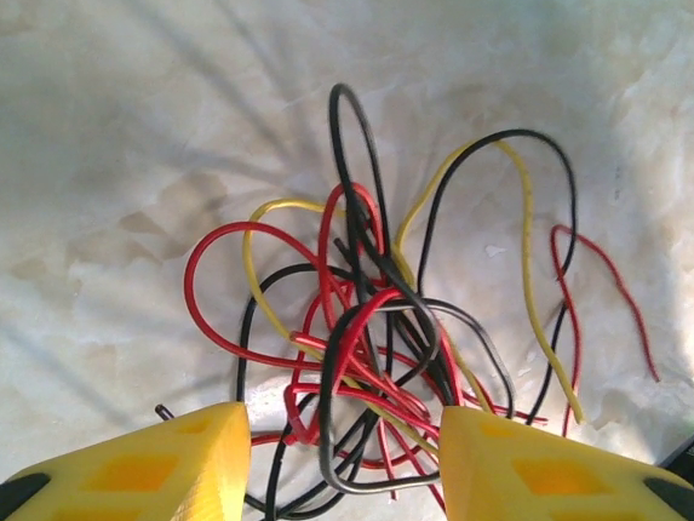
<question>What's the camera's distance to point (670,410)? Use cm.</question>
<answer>36.8 centimeters</answer>
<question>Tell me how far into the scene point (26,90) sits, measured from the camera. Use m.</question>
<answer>0.147 meters</answer>
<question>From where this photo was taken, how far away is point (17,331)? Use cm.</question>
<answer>15.3 centimeters</answer>
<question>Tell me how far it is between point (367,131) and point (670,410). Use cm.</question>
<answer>33.5 centimeters</answer>
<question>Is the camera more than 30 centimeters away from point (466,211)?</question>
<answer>no</answer>
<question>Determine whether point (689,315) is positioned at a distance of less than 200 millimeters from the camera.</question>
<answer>no</answer>
